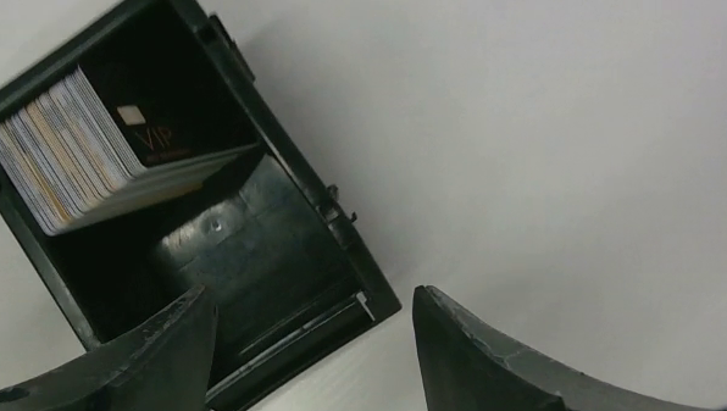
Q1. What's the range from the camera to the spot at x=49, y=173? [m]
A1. 0.216

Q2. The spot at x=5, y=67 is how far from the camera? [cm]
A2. 29.2

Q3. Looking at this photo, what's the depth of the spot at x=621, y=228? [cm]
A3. 29.4

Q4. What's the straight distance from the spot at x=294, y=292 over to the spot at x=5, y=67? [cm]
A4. 21.3

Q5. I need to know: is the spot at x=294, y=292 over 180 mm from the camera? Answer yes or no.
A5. yes

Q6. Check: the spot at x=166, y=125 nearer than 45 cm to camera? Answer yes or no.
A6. yes

